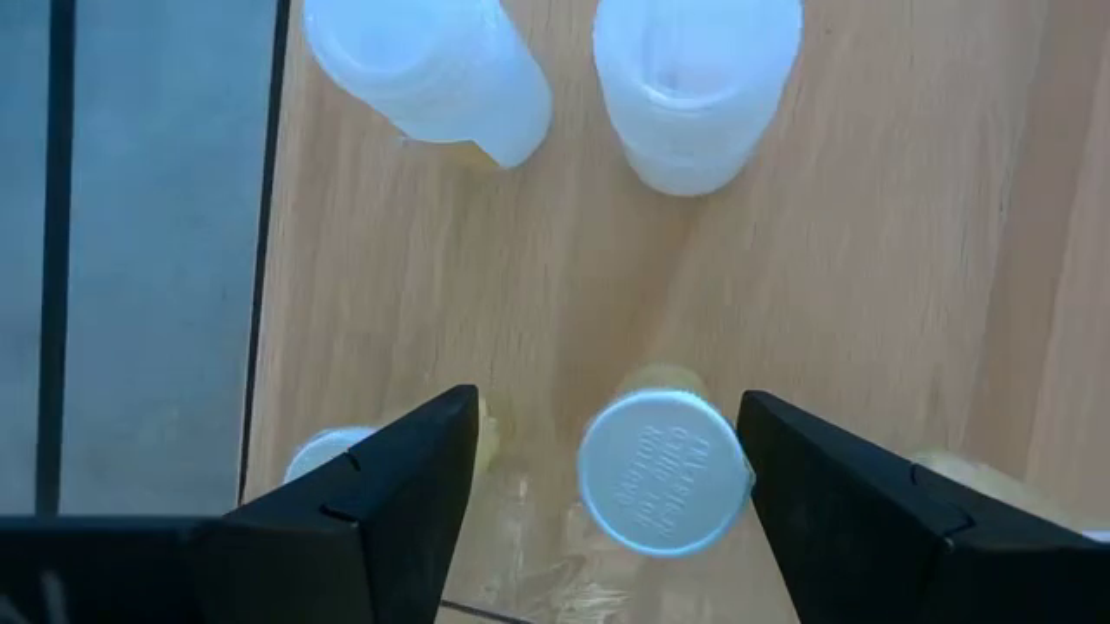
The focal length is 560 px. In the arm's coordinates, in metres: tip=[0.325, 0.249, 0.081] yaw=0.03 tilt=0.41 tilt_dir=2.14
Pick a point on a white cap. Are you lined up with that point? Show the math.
White cap: pixel (659, 472)
Spot straight below the gripper: (611, 414)
Error right in the picture ≈ 0.011 m
Error up in the picture ≈ -0.005 m
Picture right, in the arm's axes = (cos(yaw), sin(yaw)) = (cos(0.03), sin(0.03)) = (1.000, 0.030)
Picture up, in the arm's axes = (-sin(yaw), cos(yaw)) = (-0.030, 1.000)
Move = error right × picture right + error up × picture up = 0.011 × (1.000, 0.030) + (-0.005) × (-0.030, 1.000) = (0.011, -0.005) m
Goal = tip + move = (0.325, 0.249) + (0.011, -0.005) = (0.336, 0.244) m
Length of the move = √(0.011² + (-0.005)²) = 0.012 m
Lined up (within 0.02 m)? 0.012 < 0.02, so yes
